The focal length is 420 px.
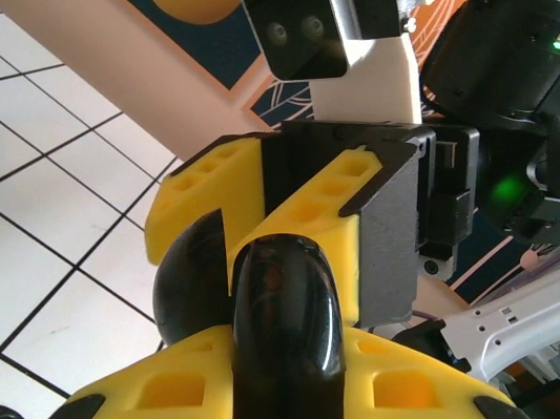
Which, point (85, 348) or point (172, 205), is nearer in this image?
point (172, 205)

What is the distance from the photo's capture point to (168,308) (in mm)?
103

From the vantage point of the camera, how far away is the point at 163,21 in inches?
24.21

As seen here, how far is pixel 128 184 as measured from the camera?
1.631 feet

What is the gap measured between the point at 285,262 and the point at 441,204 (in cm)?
9.6

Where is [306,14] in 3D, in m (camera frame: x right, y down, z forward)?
(0.009, -0.070, 0.147)

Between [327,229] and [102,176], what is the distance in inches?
16.63

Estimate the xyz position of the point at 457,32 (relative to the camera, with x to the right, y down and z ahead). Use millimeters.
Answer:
(87, -87, 200)

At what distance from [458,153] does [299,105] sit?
52.6 centimetres

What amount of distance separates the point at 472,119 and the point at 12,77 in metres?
0.501

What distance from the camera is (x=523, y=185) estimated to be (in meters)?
0.230

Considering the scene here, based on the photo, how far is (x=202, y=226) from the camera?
109 mm

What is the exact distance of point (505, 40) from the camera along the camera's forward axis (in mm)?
185

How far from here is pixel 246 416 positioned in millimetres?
67

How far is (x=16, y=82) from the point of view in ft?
1.561

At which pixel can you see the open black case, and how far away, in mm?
(287,348), 65 mm

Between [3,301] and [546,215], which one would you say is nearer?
[546,215]

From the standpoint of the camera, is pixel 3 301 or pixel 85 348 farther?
pixel 85 348
